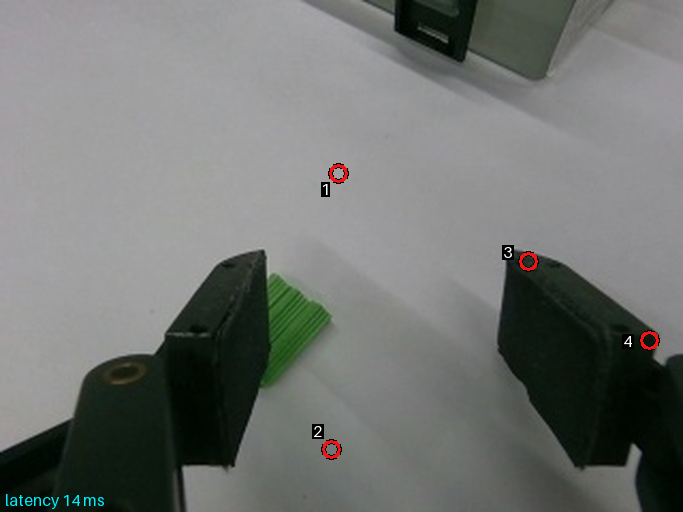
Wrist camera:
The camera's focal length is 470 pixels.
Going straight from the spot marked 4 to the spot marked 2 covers 6.9 centimeters.
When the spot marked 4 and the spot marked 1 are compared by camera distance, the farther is the spot marked 1.
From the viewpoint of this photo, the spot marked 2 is 10.5 centimeters away.
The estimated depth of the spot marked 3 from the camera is 8.9 centimeters.
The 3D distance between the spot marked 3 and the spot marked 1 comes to 6.8 centimeters.
